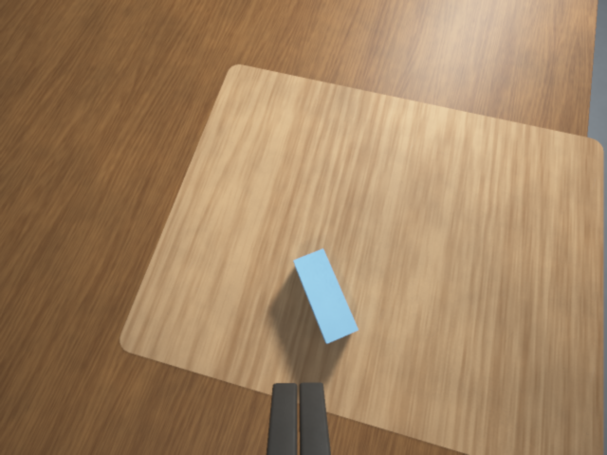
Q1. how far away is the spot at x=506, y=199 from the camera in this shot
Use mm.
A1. 300mm

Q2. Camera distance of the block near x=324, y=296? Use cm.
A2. 25.0cm

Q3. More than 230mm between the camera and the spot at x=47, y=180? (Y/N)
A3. Y

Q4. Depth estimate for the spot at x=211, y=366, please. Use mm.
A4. 261mm

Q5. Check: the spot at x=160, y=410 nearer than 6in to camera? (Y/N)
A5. N

